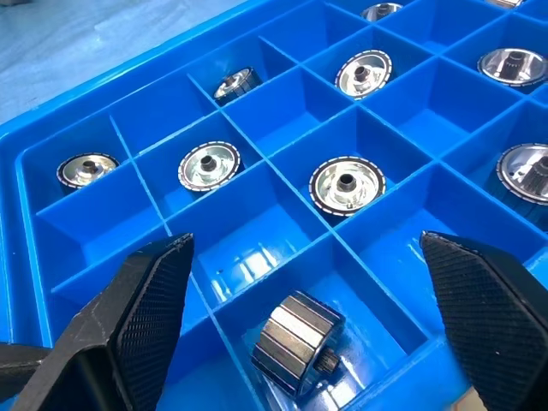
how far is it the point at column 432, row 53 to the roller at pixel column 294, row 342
Going straight from the point at column 432, row 53 to the roller at pixel column 294, row 342 covers 17 centimeters.

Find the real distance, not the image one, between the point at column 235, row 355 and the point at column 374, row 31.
As the crow flies, the point at column 235, row 355 to the point at column 374, row 31 is 20 centimeters.

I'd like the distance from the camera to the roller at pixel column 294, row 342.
Seen from the camera, the roller at pixel column 294, row 342 lies at a depth of 12 centimeters.

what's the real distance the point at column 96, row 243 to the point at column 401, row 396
A string stretched from the point at column 96, row 243 to the point at column 401, row 396 would measure 17 centimeters.

